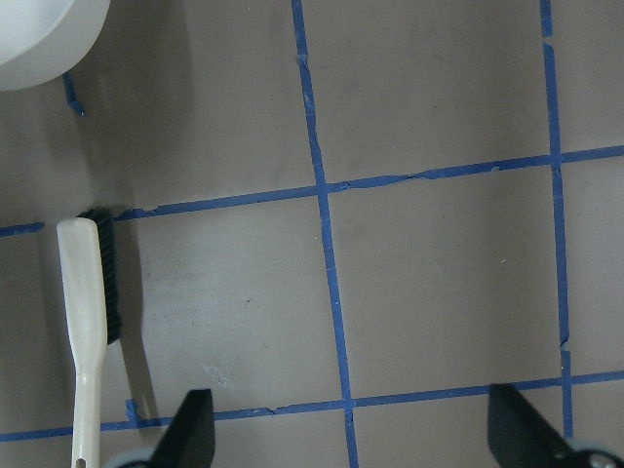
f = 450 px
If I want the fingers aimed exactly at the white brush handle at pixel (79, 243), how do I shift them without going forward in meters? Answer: Approximately 0.236 m left and 0.019 m up.
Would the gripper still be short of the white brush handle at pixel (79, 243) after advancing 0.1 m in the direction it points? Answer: Yes.
